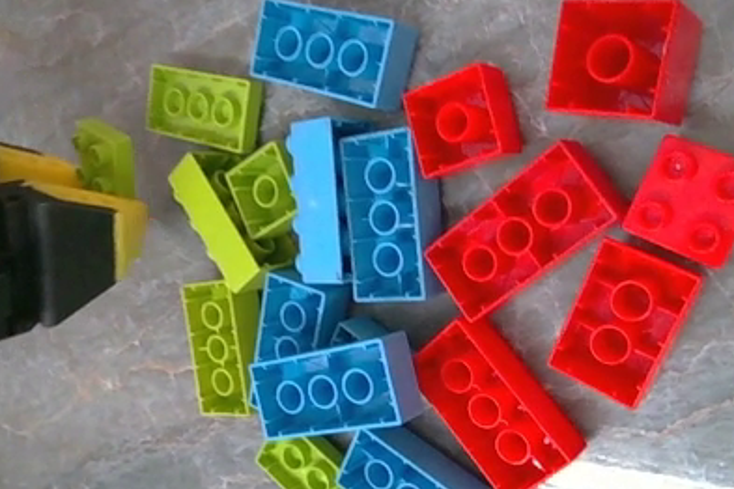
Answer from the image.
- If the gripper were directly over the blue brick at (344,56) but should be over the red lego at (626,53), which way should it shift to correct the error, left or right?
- right
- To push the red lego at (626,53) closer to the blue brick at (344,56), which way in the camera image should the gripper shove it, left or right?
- left
